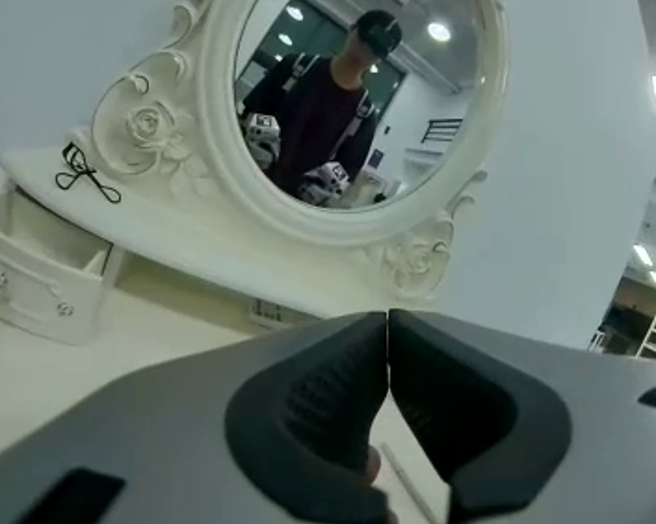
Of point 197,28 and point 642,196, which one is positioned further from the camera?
point 642,196

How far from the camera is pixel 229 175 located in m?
0.40

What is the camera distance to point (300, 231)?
461mm

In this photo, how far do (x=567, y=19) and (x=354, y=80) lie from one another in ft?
2.25

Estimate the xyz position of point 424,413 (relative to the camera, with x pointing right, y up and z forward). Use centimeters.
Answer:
(3.0, -5.3, 9.3)

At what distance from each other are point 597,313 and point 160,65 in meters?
1.89

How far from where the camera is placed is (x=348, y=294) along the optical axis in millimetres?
528

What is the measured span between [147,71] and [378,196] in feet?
1.40

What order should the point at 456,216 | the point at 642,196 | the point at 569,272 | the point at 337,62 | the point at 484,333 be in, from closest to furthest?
the point at 484,333 < the point at 337,62 < the point at 456,216 < the point at 569,272 < the point at 642,196

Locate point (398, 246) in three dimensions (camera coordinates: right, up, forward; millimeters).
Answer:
(132, 27, 525)

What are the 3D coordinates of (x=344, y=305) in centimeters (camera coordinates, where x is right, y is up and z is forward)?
(2.6, -7.0, 46.4)

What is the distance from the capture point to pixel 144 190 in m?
0.38

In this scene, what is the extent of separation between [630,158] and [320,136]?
1384 millimetres

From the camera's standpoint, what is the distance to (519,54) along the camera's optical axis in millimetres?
411

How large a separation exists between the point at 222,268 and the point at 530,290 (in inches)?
33.09

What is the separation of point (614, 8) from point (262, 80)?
4.274ft

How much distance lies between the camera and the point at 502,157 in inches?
20.07

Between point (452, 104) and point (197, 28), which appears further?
point (452, 104)

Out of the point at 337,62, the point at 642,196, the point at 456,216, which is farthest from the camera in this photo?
the point at 642,196

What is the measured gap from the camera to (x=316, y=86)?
402 millimetres

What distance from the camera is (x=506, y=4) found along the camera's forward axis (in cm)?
34.9

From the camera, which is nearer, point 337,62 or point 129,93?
point 129,93

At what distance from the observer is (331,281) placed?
0.52m
